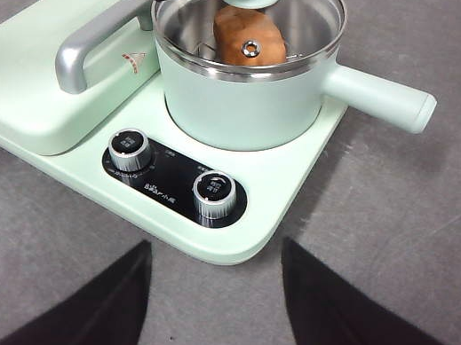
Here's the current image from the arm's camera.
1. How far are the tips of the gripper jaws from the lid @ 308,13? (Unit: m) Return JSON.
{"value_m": 0.293}
